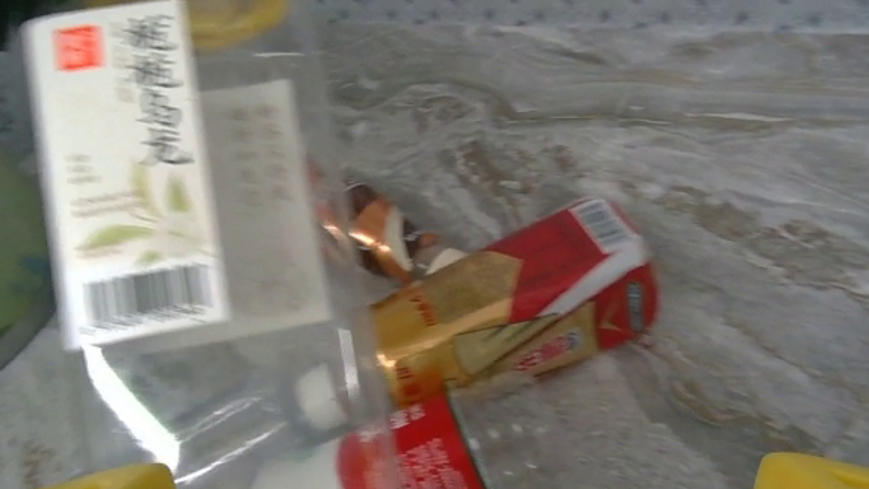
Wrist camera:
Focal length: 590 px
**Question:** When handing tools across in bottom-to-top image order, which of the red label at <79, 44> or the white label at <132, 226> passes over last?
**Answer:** the red label

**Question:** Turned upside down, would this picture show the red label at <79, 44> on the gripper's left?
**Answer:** no

